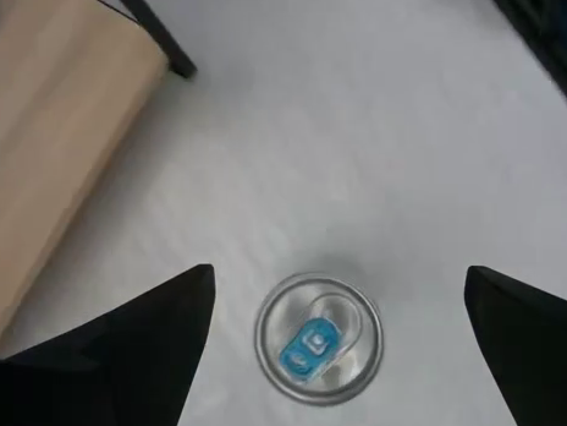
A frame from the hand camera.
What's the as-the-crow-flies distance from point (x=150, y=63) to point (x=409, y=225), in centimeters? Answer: 21.3 centimeters
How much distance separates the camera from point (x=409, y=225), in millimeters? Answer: 286 millimeters
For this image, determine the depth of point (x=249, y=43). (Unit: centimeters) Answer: 31.2 centimeters
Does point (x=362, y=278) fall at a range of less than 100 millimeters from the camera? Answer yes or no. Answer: no
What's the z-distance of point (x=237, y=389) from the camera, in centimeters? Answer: 29.3 centimeters
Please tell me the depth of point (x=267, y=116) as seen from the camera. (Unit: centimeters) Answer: 30.6 centimeters
